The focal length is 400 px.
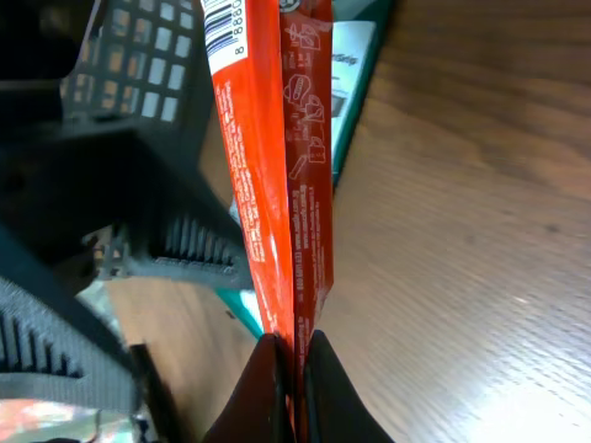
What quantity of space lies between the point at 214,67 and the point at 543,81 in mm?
171

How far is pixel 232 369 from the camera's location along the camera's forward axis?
15.33 inches

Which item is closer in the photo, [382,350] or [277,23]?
[277,23]

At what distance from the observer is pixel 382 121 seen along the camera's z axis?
0.27 m

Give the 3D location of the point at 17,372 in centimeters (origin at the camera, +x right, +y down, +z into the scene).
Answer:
(-7.2, 3.9, 10.1)

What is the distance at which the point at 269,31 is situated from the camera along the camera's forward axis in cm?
7.9

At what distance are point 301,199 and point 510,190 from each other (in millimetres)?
154

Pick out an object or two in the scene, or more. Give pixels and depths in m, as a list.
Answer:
- packet [280,172]: 0.080 m
- barcode [224,30]: 0.084 m

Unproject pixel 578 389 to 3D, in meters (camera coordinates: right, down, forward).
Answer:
(0.117, 0.070, 0.167)

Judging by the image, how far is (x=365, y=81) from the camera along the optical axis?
0.28m

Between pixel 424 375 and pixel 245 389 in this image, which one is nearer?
pixel 245 389

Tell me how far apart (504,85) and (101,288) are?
0.87 meters

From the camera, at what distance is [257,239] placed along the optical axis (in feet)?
0.28

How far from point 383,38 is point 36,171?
0.757 feet

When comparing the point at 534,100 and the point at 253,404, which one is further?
the point at 534,100

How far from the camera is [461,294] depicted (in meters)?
0.21

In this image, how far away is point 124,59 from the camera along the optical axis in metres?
0.40

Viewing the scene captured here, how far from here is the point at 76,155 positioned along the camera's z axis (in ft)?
0.46
